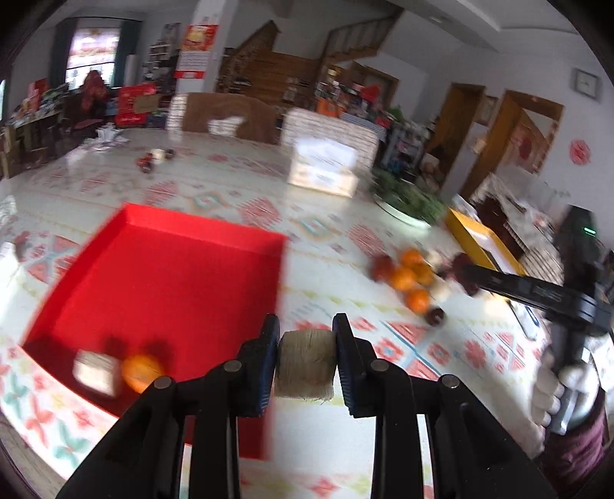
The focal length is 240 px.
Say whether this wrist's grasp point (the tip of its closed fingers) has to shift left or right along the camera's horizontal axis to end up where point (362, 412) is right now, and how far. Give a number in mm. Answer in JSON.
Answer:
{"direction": "right", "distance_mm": 19}

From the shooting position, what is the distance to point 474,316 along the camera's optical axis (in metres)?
0.321

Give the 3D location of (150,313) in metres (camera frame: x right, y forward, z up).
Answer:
(-0.150, 0.187, -0.052)

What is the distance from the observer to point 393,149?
359.7cm

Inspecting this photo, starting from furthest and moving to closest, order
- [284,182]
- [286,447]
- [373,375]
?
[284,182] → [286,447] → [373,375]

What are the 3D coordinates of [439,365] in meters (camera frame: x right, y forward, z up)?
(0.163, 0.232, -0.130)

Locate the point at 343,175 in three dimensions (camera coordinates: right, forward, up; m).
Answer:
(0.078, 0.472, 0.175)

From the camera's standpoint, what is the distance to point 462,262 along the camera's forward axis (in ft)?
0.705

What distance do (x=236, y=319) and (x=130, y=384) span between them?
120 millimetres

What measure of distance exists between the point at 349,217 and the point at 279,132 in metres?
0.658

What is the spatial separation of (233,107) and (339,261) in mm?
826

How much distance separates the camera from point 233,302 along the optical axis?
22.9cm

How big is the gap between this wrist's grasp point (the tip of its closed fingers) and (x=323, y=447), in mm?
119

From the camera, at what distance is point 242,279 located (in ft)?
0.839

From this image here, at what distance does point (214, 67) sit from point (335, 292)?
284.4 cm

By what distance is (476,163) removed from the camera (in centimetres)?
217.6

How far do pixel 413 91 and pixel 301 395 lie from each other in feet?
17.647

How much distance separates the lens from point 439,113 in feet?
10.067

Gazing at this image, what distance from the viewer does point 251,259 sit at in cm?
28.1

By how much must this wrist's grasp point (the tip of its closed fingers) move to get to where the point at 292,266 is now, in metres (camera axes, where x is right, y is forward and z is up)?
(-0.017, 0.165, 0.024)

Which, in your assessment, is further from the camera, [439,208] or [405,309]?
[439,208]

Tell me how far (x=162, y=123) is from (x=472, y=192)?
3.630m

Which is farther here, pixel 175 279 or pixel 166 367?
pixel 175 279

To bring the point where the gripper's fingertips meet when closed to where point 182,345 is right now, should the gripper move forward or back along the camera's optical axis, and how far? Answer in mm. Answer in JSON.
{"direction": "forward", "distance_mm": 47}

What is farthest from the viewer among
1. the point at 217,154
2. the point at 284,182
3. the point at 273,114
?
the point at 273,114

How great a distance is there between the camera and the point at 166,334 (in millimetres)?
178
